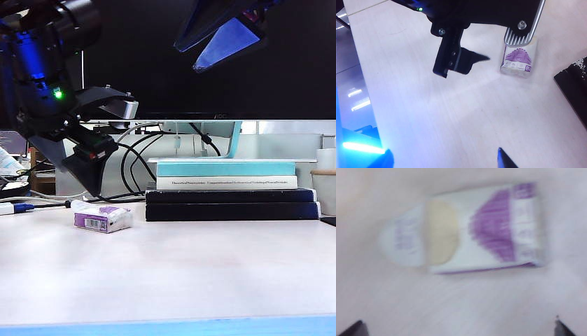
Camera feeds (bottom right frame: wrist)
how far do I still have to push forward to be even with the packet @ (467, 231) 6.8 centimetres.
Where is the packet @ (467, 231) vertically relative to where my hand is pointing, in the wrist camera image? 0.4 centimetres up.
